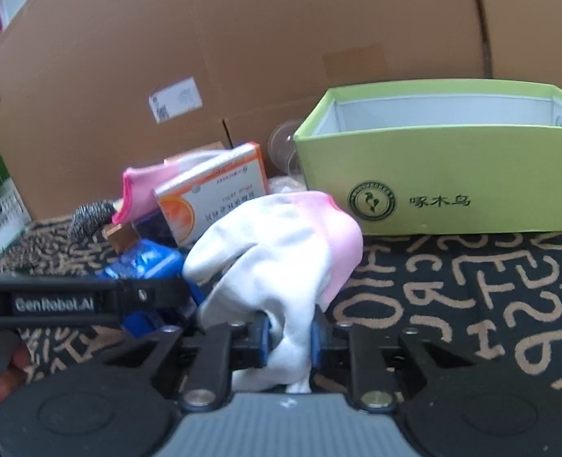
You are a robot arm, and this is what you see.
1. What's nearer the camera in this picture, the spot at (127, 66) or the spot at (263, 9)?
The spot at (263, 9) is closer to the camera.
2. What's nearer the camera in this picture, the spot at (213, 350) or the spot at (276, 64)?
The spot at (213, 350) is closer to the camera.
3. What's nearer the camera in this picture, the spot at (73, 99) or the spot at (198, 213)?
The spot at (198, 213) is closer to the camera.
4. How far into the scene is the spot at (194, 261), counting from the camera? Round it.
Maybe 14 cm.
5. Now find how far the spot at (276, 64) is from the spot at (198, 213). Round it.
Just about 19 cm.
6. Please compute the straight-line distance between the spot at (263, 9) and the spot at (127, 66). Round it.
The distance is about 21 cm.
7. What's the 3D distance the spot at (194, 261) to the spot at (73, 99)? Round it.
I get 45 cm.
